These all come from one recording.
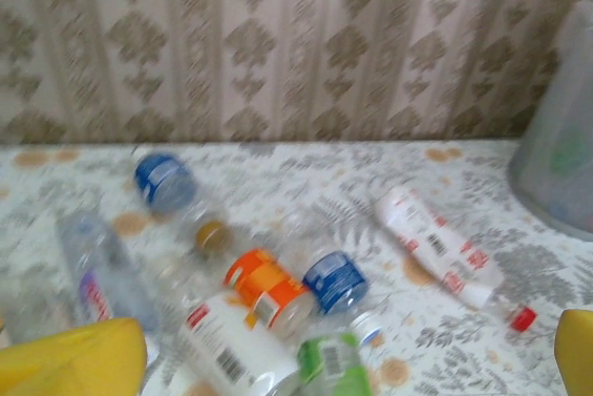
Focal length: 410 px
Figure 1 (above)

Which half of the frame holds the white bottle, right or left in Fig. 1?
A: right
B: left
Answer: A
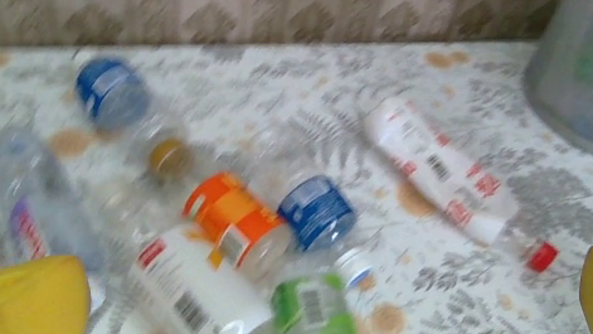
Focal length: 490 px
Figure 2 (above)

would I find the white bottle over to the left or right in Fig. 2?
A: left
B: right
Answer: B
